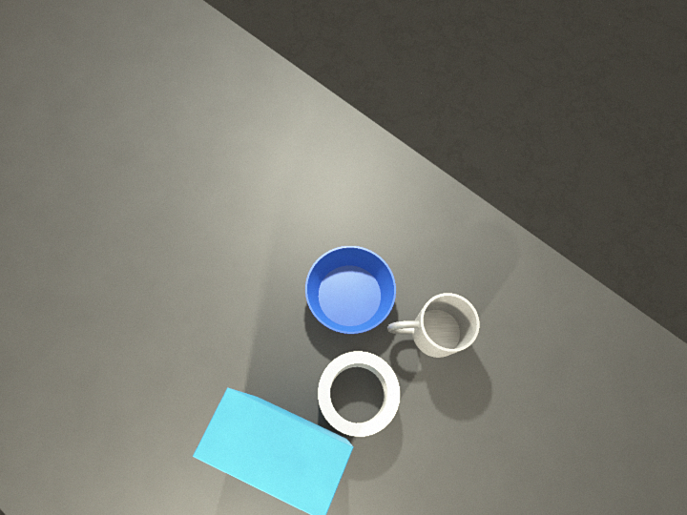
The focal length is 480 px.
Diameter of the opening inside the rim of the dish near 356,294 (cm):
12.3 centimeters
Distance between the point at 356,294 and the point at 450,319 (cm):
14.4 centimeters
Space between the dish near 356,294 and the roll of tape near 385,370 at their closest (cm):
2.5 centimeters
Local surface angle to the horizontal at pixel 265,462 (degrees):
0 deg
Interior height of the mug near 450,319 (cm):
7.7 centimeters
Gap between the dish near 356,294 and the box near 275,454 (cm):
12.1 centimeters
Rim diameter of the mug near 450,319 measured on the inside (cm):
7.0 centimeters
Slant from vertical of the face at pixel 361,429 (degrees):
90 deg
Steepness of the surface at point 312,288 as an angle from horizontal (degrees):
69 deg
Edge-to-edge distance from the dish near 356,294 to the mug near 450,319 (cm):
1.0 centimeters
